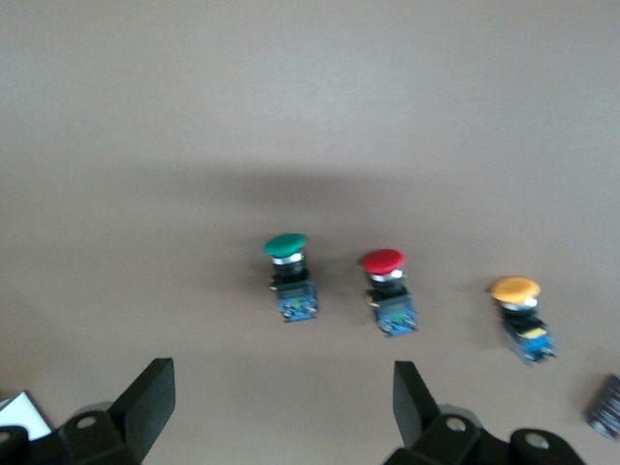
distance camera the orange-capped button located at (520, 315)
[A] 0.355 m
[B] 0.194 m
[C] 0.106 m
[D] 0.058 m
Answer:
A
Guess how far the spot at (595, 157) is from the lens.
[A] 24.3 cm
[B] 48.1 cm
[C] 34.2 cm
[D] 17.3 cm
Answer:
C
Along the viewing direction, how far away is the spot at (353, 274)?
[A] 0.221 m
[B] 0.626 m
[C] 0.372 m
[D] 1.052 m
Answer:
C
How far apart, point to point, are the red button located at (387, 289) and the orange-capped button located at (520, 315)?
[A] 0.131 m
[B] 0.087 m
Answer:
A
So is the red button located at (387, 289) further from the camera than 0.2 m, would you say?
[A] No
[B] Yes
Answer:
B
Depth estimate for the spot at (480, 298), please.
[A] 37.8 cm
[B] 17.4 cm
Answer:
A
